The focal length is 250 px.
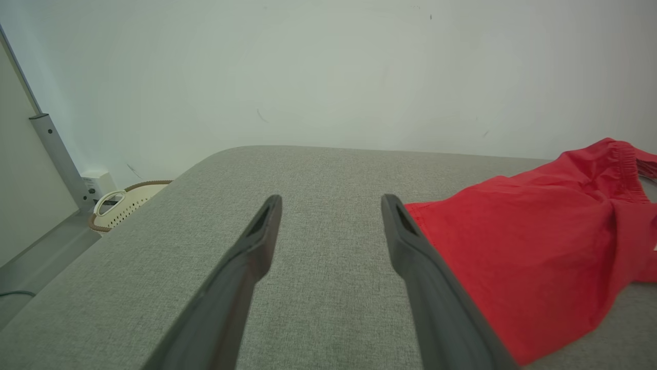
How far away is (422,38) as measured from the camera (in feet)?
1.682

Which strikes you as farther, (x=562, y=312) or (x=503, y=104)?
(x=503, y=104)

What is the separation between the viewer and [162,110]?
0.647 metres

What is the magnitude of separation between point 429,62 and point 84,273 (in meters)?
0.641

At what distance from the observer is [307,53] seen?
0.552 m

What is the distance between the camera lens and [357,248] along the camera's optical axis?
236 mm

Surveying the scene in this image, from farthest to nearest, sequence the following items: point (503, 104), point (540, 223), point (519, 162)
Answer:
1. point (503, 104)
2. point (519, 162)
3. point (540, 223)

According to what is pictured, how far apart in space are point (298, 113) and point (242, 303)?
0.575 metres

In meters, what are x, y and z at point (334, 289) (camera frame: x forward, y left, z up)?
(0.203, -0.008, -0.090)

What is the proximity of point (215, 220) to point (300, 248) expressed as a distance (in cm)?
11.0

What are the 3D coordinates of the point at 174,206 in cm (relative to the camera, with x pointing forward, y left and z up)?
(31.6, 19.2, -3.7)

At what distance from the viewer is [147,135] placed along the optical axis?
68.5 cm

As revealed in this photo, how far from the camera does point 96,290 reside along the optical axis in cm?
21.5

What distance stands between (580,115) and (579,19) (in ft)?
0.665

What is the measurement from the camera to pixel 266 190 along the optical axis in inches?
12.86

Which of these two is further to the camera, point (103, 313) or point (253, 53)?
point (253, 53)

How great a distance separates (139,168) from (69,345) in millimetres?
683

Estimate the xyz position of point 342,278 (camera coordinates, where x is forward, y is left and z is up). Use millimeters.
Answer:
(211, -14, -85)

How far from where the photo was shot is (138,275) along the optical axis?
22.5cm

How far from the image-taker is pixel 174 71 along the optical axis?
0.602 meters

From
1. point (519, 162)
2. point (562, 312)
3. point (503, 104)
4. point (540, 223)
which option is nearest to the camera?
point (562, 312)

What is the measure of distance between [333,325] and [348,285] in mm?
33

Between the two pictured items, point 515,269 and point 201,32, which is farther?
point 201,32
